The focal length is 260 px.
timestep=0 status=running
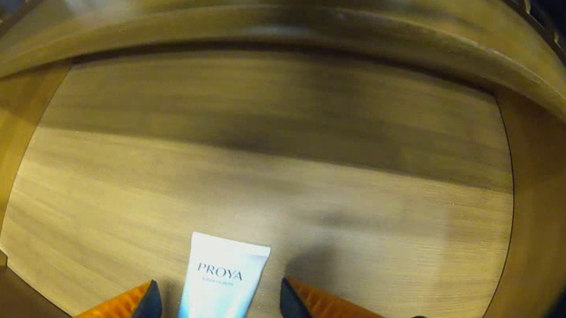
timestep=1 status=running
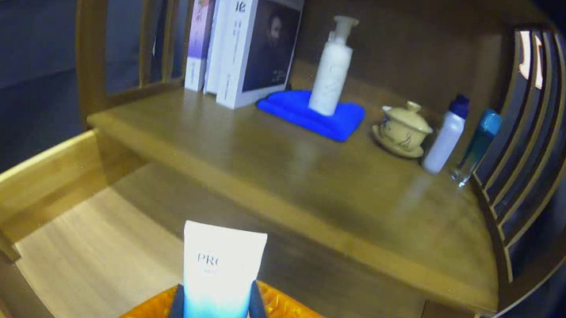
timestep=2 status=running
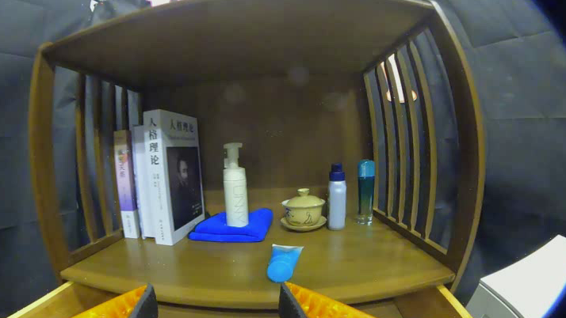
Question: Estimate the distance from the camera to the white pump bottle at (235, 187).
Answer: 47.1 centimetres

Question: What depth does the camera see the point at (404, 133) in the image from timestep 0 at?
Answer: 17.0 centimetres

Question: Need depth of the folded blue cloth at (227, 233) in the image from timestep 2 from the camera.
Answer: 42.0 centimetres

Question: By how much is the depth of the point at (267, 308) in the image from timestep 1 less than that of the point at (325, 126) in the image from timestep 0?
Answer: 6.9 centimetres

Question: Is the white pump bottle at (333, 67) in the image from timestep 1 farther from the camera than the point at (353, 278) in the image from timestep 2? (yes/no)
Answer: yes

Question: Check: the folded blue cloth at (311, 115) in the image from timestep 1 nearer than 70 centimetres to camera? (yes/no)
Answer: yes

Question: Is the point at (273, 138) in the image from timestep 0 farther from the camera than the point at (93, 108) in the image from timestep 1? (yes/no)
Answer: no

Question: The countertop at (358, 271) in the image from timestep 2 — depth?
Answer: 29.5 centimetres

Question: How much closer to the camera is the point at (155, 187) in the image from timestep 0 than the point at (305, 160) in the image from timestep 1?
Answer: 11.7 centimetres

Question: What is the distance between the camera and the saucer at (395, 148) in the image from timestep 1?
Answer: 34.8 centimetres

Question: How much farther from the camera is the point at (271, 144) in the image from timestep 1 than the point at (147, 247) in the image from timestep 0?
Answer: 14.8 centimetres

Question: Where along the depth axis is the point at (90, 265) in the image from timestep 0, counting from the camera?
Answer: 13.4 centimetres

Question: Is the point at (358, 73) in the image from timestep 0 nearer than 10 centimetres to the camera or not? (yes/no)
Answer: no

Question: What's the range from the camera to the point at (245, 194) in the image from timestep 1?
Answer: 20.4 centimetres

